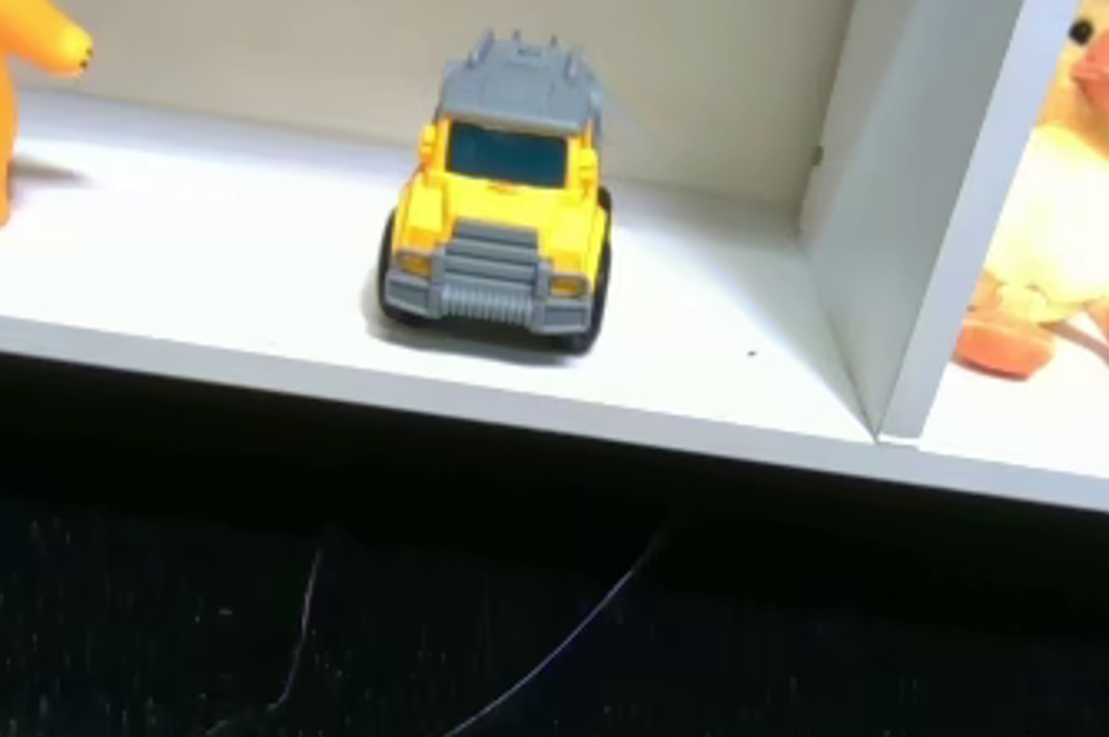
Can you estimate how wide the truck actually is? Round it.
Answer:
approx. 5 centimetres
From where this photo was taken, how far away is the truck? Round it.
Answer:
approx. 28 centimetres
